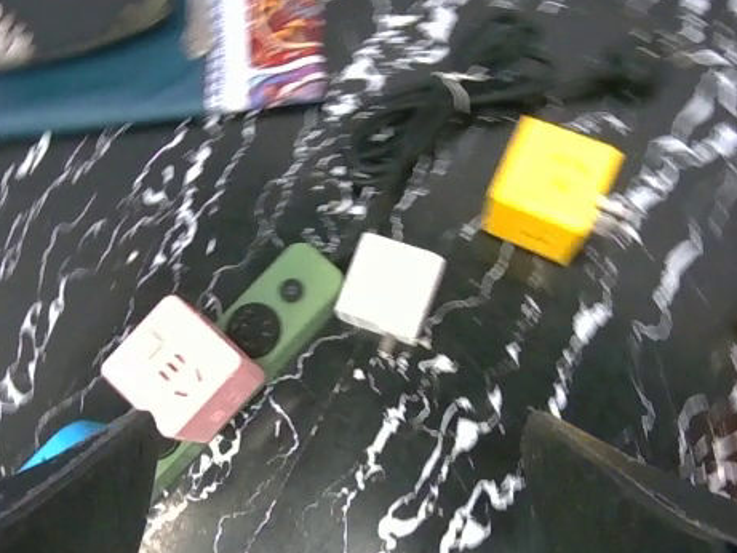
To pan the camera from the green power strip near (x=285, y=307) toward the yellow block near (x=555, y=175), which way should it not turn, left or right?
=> left
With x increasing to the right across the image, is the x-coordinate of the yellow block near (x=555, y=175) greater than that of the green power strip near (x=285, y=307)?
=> yes
